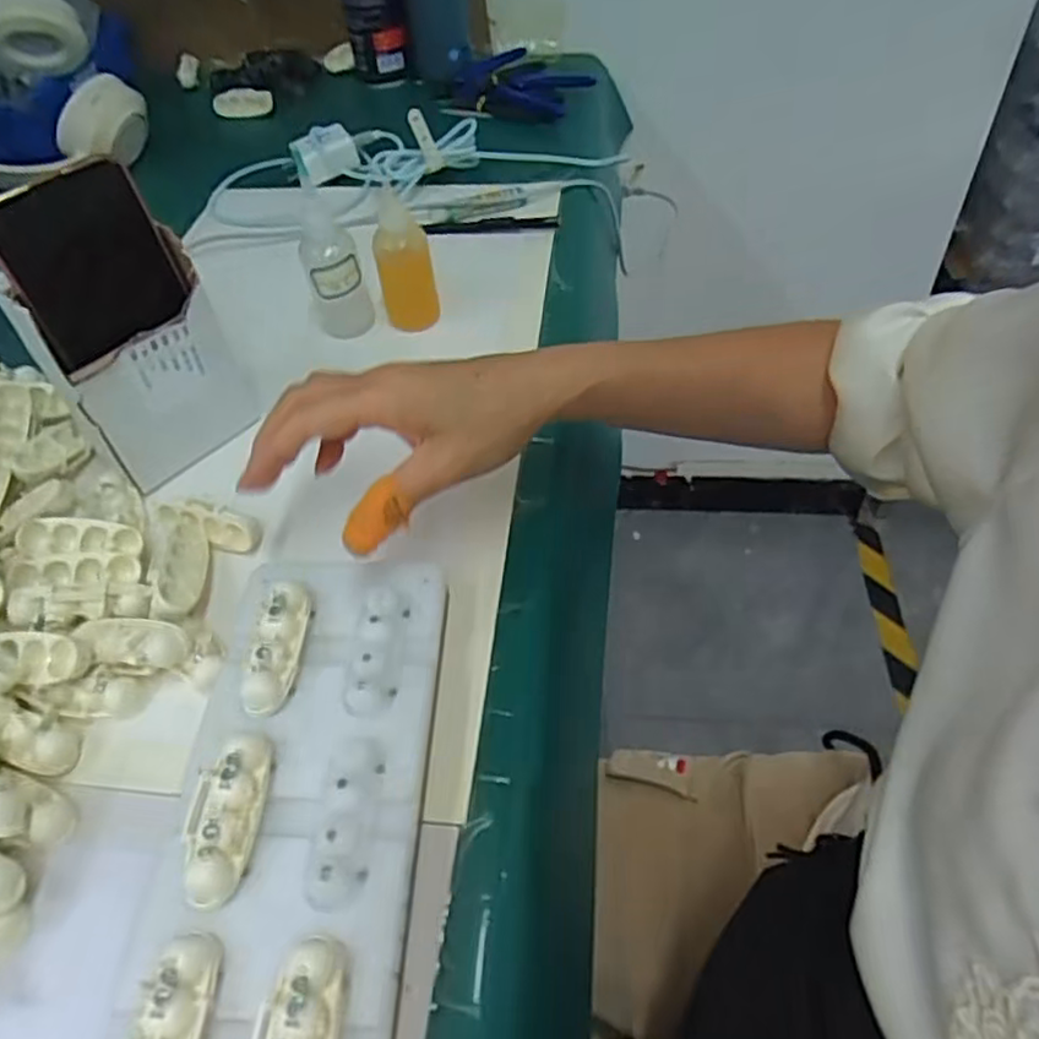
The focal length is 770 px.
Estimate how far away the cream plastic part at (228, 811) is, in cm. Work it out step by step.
Edge pixels: (247, 735), (202, 910)
Actual span: about 7.2 cm
Span in the image = sqrt((247 - 202)^2 + (910 - 735)^2) = 181 px
Depth = focal length * actual span / span in the image = 770 * 7.2 / 181 = 30.6 cm
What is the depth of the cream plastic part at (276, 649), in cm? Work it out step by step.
Edge pixels: (295, 581), (257, 717)
Actual span: about 6.5 cm
Span in the image = sqrt((295 - 257)^2 + (717 - 581)^2) = 141 px
Depth = focal length * actual span / span in the image = 770 * 6.5 / 141 = 35.5 cm
